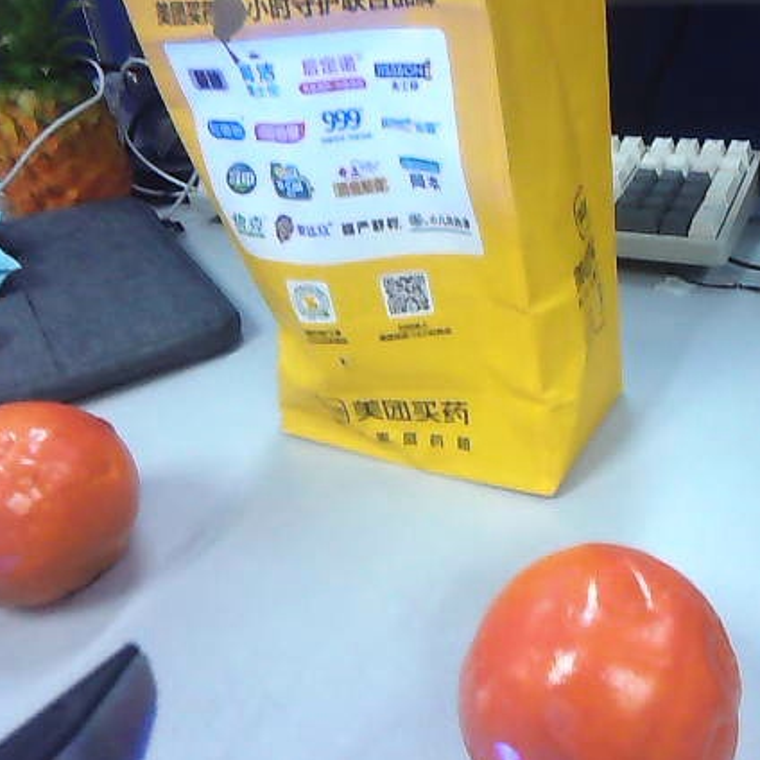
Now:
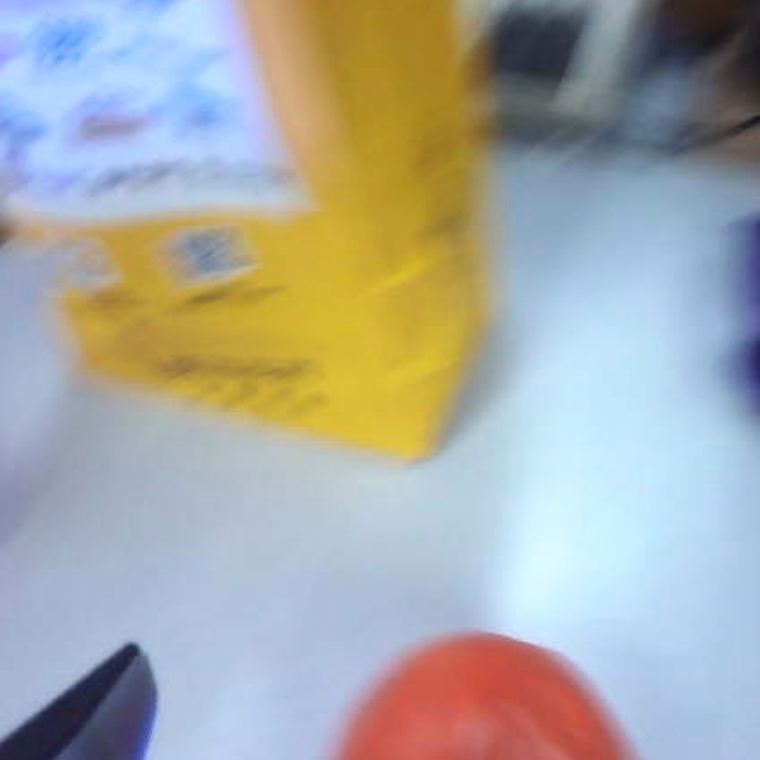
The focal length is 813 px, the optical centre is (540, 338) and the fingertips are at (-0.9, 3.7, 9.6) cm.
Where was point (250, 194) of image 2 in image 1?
[438, 241]
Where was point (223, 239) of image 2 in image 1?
[413, 284]
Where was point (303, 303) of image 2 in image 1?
[466, 342]
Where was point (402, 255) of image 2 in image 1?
[547, 288]
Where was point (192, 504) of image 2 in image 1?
[360, 526]
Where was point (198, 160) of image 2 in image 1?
[406, 213]
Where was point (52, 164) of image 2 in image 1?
[306, 219]
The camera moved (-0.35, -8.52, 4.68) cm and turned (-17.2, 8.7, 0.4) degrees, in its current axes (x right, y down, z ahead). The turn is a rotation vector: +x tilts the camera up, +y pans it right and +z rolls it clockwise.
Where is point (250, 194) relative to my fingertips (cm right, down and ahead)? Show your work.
Match in image 1: (438, 241)
Lens distortion: small
With the camera's turn undone = (438, 241) rotated by (17.2, -8.7, -0.4) degrees = (291, -31)
Parallax in y = -31 - 194 = -225 px
Pixels from centre = -31 - 338 = -369 px
Depth = (focal length · move down - pixels from centre · move ahead) / parallax = (813 · (-8.52) - (-369) · 4.68) / (-225) = (-6926.76 - (-1726.92)) / (-225) = -5199.84 / (-225) = 23.1 cm
Right of the camera = (x - centre x) · depth / focal length = (250 - 540) · 23.1 / 813 = -8.2 cm
Down from the camera = (y - centre y) · depth / focal length = (194 - 338) · 23.1 / 813 = -4.1 cm
Offset = (right, down, depth) - fingertips = (-8.2, -4.1, 23.1) - (-0.9, 3.7, 9.6) = (-7.3, -7.8, 13.5) cm
Between the fingers? no
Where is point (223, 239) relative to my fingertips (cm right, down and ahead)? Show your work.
Match in image 1: (413, 284)
Lens distortion: small
With the camera's turn undone = (413, 284) rotated by (17.2, -8.7, -0.4) degrees = (266, 20)
Parallax in y = 20 - 239 = -219 px
Pixels from centre = 20 - 338 = -318 px
Depth = (focal length · move down - pixels from centre · move ahead) / parallax = (813 · (-8.52) - (-318) · 4.68) / (-219) = (-6926.76 - (-1488.24)) / (-219) = -5438.52 / (-219) = 24.8 cm
Right of the camera = (x - centre x) · depth / focal length = (223 - 540) · 24.8 / 813 = -9.7 cm
Down from the camera = (y - centre y) · depth / focal length = (239 - 338) · 24.8 / 813 = -3.0 cm
Offset = (right, down, depth) - fingertips = (-9.7, -3.0, 24.8) - (-0.9, 3.7, 9.6) = (-8.8, -6.7, 15.2) cm
Between the fingers? no
